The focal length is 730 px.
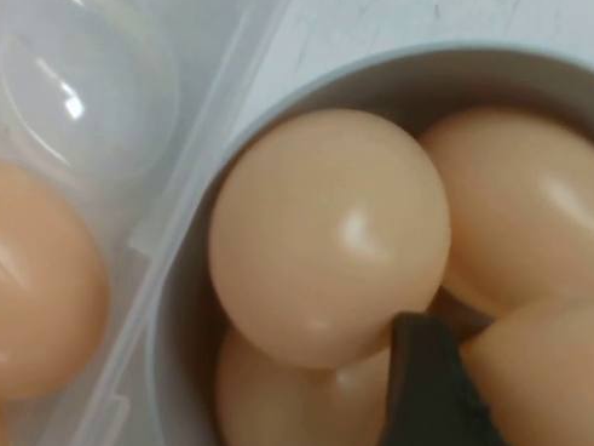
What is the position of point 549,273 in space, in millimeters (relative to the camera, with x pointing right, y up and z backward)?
(46, -9, -135)

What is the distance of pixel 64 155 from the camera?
17.7 cm

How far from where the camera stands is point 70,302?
14.7cm

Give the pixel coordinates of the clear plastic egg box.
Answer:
(69, 99)

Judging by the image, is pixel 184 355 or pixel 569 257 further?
pixel 184 355

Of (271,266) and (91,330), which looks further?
(91,330)

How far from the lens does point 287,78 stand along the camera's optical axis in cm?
17.9

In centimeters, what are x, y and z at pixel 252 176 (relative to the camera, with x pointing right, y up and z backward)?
(-0.8, 0.8, -12.5)

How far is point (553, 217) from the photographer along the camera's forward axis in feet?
0.440

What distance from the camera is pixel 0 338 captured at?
14.2 cm

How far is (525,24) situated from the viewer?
17.9 cm

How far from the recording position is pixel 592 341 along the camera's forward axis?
0.361 feet

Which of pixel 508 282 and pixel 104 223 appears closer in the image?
pixel 508 282

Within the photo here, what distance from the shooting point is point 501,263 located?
0.137 meters

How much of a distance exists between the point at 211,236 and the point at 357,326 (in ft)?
0.103

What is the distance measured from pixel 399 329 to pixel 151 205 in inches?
3.53

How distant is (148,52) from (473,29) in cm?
7.9

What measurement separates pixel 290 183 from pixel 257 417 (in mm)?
54
